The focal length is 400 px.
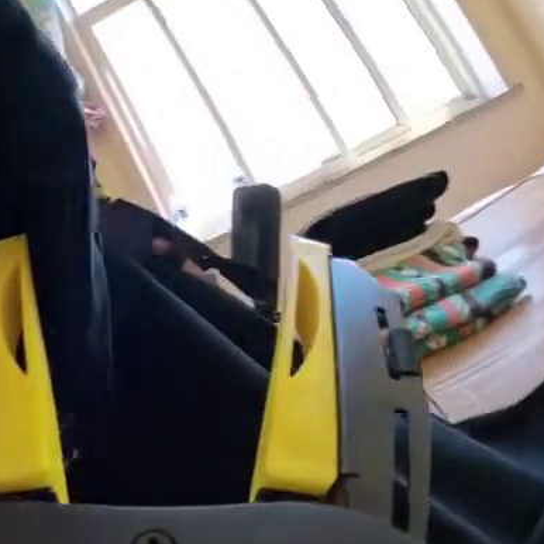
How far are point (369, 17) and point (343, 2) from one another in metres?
0.186

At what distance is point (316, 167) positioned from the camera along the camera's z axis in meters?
2.137

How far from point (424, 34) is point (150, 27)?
66.62 inches

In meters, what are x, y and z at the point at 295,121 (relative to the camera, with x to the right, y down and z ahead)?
(0.155, -0.816, 2.122)

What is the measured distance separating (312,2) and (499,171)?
143.2 cm

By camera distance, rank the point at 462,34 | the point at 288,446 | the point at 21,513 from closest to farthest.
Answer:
the point at 21,513, the point at 288,446, the point at 462,34

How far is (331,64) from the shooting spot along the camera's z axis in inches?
83.30

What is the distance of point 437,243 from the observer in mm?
1038

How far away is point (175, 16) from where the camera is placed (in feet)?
6.772

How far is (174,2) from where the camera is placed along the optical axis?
206.0 cm

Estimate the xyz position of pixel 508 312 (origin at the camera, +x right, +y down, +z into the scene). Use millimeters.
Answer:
(461, 79, 722)

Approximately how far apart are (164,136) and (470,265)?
180.5cm

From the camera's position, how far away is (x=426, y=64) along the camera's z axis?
2.155 meters

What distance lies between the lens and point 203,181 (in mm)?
2115

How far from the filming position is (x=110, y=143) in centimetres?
196.0

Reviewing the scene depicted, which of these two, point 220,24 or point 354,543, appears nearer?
point 354,543

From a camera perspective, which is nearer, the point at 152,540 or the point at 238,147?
the point at 152,540

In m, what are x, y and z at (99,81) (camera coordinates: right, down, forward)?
(-0.935, -1.100, 1.937)

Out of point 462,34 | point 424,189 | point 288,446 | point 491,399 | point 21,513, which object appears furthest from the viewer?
point 462,34

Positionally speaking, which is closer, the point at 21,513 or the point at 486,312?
the point at 21,513

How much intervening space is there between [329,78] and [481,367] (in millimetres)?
1929

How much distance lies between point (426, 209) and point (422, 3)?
1.825m

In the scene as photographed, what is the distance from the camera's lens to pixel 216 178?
6.940 feet
